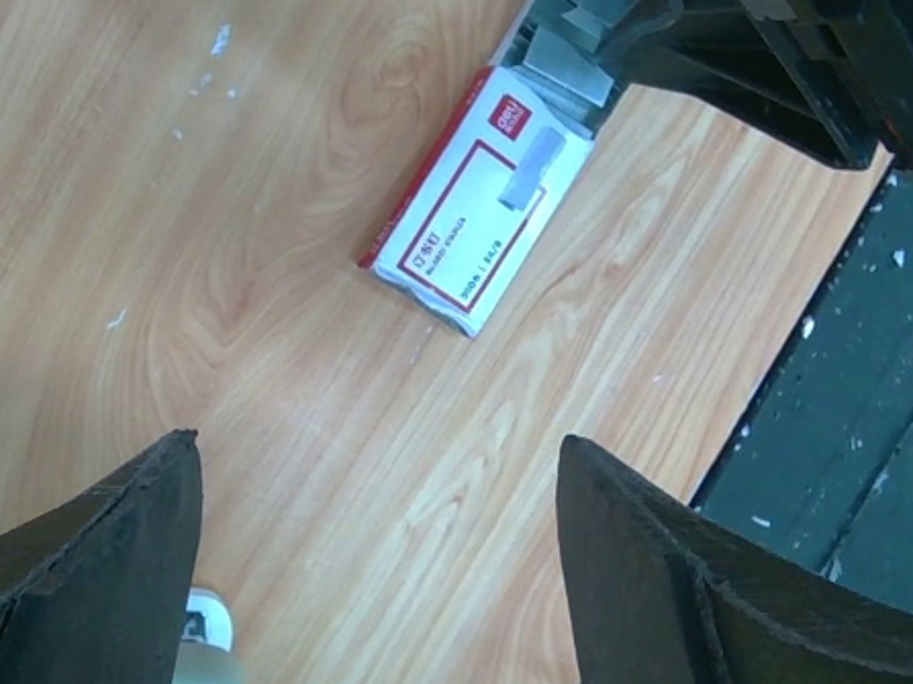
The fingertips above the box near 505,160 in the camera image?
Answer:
no
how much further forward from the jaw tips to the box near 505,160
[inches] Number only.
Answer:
4.7
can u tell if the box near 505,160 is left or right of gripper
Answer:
right
